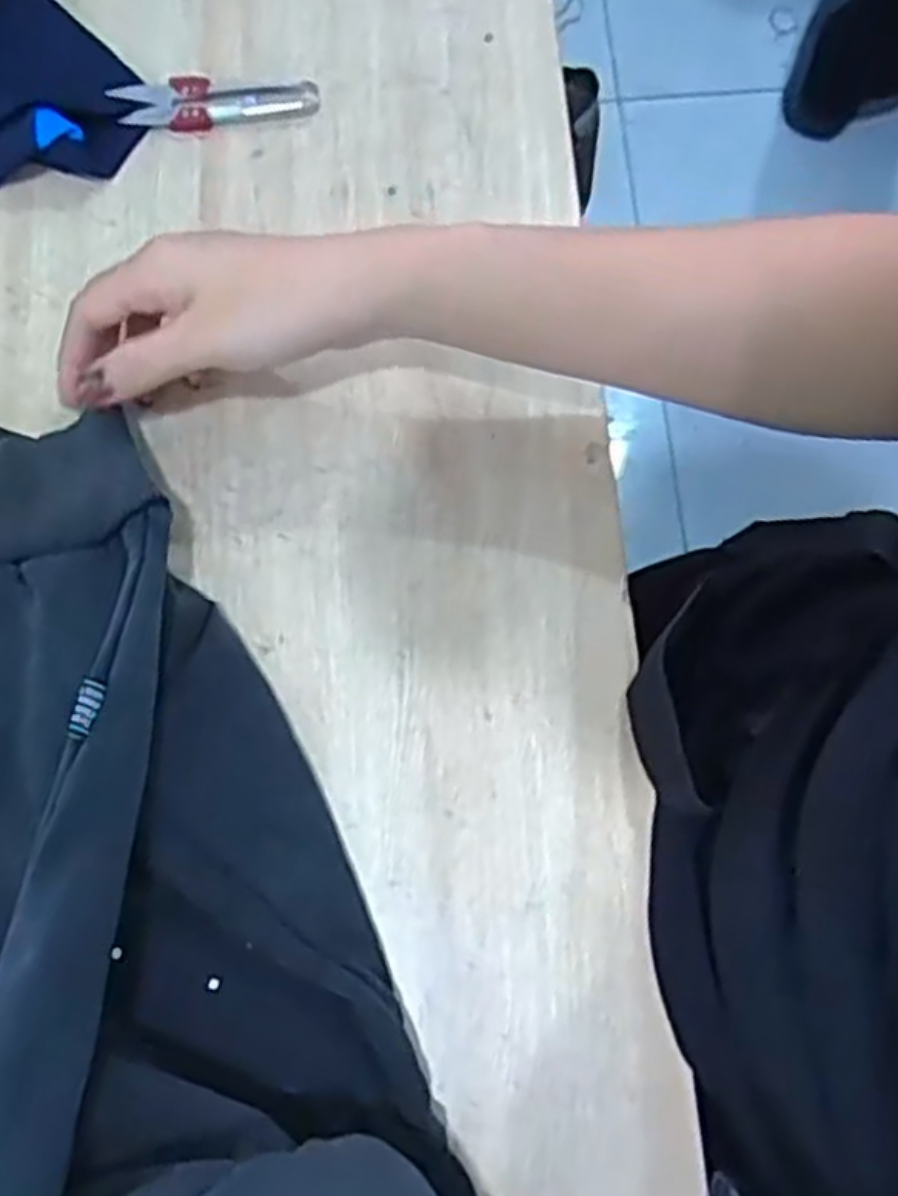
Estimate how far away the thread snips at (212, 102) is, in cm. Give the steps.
Edges: (108, 94), (319, 94)
Real span ≈ 10.5 cm
Span in the image = 319 - 108 = 211 px
Focal length ≈ 1000 px
Depth = focal length · real span / span in the image = 1000 · 10.5 / 211 = 49.8 cm
